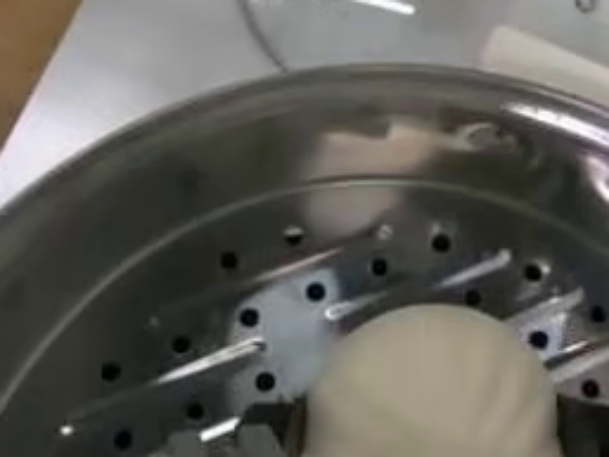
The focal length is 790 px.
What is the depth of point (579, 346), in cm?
27.6
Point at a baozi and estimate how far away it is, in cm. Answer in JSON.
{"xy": [427, 401], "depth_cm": 23.6}
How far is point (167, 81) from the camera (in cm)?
47.1
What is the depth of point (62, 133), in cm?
45.6
